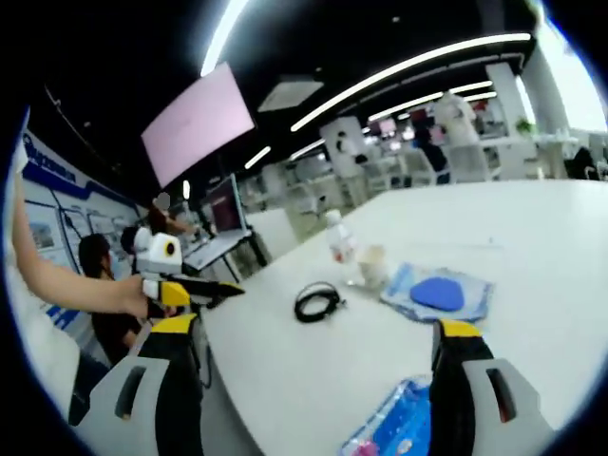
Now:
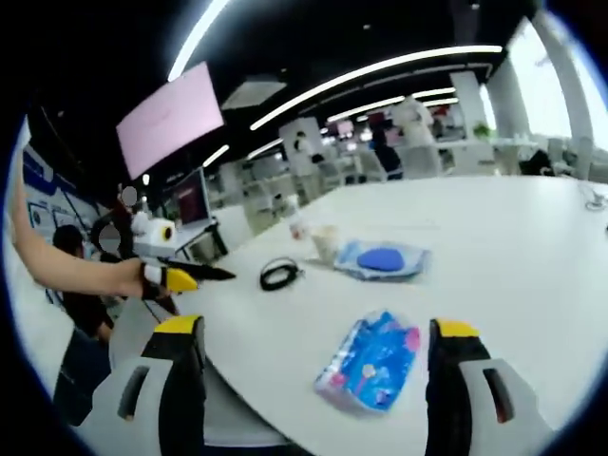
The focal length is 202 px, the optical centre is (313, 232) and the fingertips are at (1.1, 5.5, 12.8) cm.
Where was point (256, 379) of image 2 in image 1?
[277, 431]
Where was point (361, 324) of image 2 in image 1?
[407, 385]
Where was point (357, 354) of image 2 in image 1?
[397, 424]
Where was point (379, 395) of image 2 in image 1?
out of view
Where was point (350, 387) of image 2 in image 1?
out of view
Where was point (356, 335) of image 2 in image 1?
[400, 398]
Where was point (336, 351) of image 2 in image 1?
[373, 413]
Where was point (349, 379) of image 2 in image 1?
[381, 452]
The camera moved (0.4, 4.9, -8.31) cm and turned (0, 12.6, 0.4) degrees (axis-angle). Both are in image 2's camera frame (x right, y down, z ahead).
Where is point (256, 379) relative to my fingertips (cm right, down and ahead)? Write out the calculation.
Same point in image 1: (277, 431)
Lens distortion: too large to triangulate
Depth by eye ≈ 24.0 cm
Right of the camera ≈ -8.9 cm
Down from the camera ≈ 22.7 cm
Offset = (right, down, depth) - fingertips = (-8.9, 22.7, 24.0) - (1.1, 5.5, 12.8) = (-10.0, 17.2, 11.2) cm
If I closed now, would that point be between the fingertips? no
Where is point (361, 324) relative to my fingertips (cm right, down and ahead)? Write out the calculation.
Same point in image 1: (407, 385)
Lens distortion: too large to triangulate
Depth by eye ≈ 28.4 cm
Right of the camera ≈ 7.4 cm
Down from the camera ≈ 14.3 cm
Offset = (right, down, depth) - fingertips = (7.4, 14.3, 28.4) - (1.1, 5.5, 12.8) = (6.3, 8.8, 15.6) cm
If I closed now, would that point be between the fingertips? no
